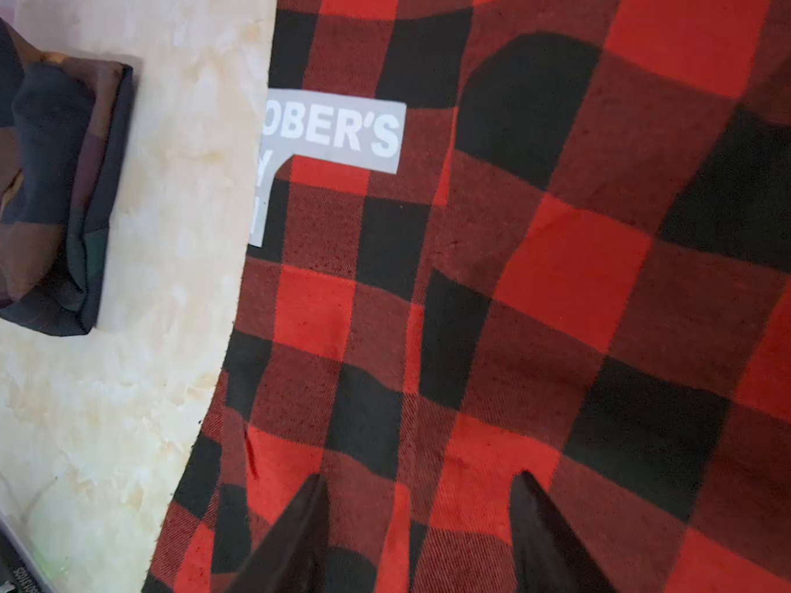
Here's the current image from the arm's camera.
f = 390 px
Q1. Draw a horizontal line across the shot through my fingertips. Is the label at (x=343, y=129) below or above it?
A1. Above.

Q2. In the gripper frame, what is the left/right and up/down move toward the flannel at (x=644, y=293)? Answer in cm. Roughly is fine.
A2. 7 cm to the right; 3 cm up.

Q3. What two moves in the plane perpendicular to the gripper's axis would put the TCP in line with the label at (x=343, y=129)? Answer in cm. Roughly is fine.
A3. 3 cm to the left; 6 cm up.

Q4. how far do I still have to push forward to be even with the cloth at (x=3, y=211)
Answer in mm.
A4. Approximately 218 mm.

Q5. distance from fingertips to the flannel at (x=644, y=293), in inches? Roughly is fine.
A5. Approximately 3 in.

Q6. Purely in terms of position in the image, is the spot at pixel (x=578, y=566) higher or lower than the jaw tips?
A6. Lower.

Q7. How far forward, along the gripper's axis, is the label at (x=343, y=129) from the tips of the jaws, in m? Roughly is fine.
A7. Approximately 0.12 m.

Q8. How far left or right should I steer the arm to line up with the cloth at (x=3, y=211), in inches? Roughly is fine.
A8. 12 in to the left.

